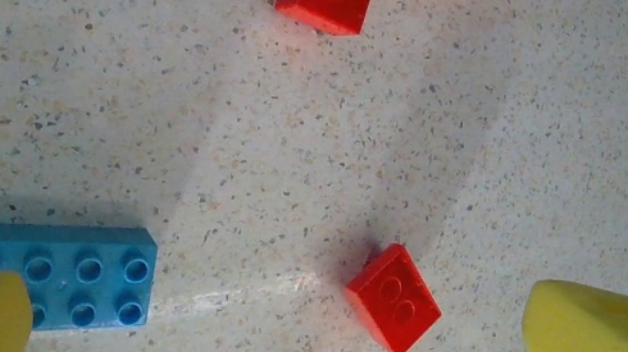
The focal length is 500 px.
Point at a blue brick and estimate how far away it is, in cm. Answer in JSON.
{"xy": [86, 275], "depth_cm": 17.1}
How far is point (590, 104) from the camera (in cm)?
31.0
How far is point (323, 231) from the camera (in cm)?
23.6
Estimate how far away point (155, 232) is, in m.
0.202
